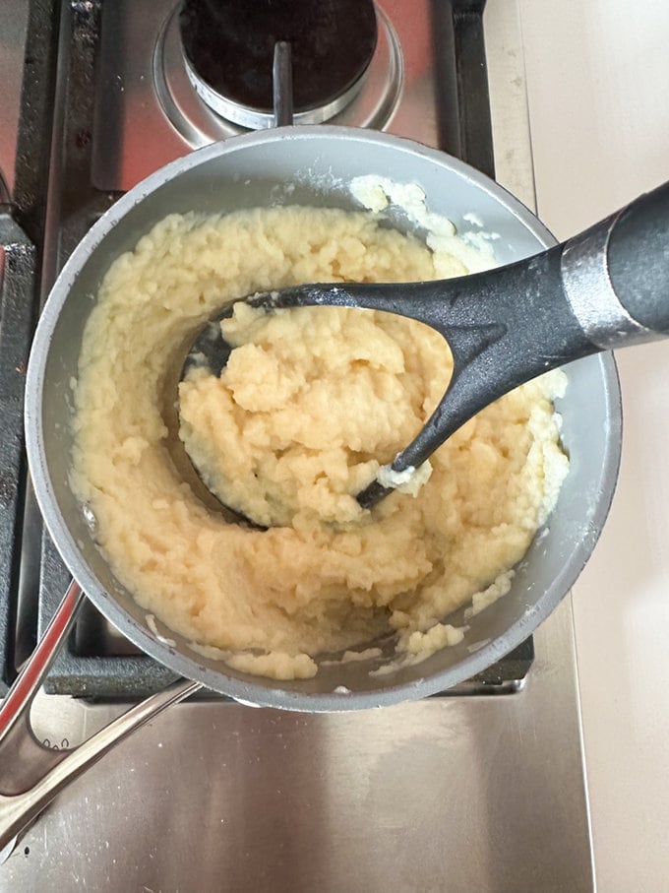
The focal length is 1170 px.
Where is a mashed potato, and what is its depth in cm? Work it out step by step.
Pixel: (296, 448)
Edge pixels: (107, 275), (469, 598)
Span in pixels = √((469 − 107)² + (598 − 275)²) = 485 px
True span ≈ 18.0 cm
Depth = focal length × true span ÷ span in pixels = 1170 × 18.0 ÷ 485 = 43.4 cm
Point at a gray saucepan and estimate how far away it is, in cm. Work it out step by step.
Pixel: (316, 185)
Edge pixels: (139, 185), (517, 643)
Span in pixels = √((517 − 139)² + (643 − 185)²) = 594 px
True span ≈ 19.9 cm
Depth = focal length × true span ÷ span in pixels = 1170 × 19.9 ÷ 594 = 39.2 cm
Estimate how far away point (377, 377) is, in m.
0.447
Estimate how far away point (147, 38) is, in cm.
48.9
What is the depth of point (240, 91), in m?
0.459
